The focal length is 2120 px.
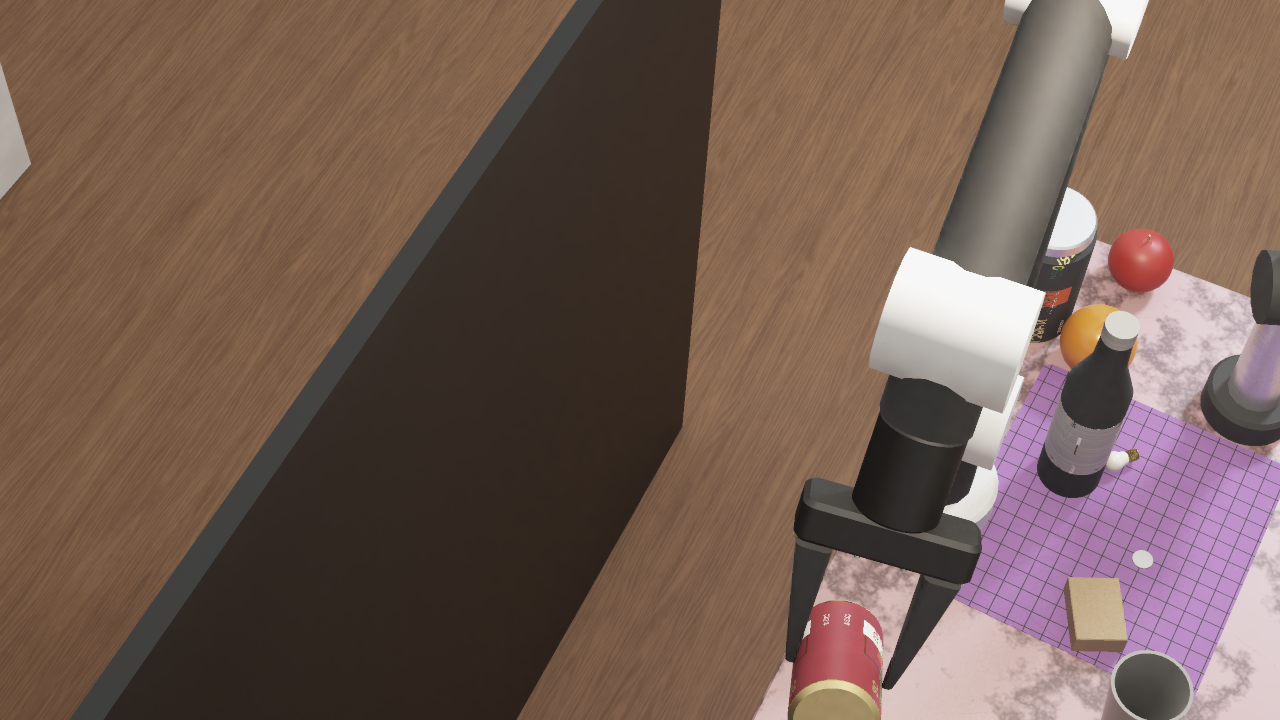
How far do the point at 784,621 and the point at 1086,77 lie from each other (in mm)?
1259

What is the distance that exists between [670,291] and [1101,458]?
66.1cm

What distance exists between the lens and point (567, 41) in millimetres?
1774

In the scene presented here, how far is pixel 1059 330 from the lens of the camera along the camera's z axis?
6.803ft

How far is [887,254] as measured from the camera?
2.979 meters

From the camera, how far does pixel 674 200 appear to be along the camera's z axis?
7.532 ft

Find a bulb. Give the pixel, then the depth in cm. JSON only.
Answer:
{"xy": [1121, 459], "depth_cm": 198.5}

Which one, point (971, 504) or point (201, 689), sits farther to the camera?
point (971, 504)

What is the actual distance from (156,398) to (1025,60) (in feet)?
5.271

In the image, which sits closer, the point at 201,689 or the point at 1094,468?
the point at 201,689

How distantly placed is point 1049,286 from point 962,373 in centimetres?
63.1

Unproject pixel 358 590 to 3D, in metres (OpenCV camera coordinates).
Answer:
(-0.238, 0.195, 1.795)

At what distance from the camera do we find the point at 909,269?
140.9 centimetres

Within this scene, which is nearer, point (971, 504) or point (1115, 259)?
point (971, 504)

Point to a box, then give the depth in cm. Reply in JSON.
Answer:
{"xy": [1095, 614], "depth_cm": 188.2}

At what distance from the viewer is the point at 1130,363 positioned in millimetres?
2031

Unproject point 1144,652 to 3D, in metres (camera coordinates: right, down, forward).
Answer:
(0.422, 0.245, 1.773)

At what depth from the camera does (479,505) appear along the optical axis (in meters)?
2.041

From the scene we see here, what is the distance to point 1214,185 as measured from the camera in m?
3.075
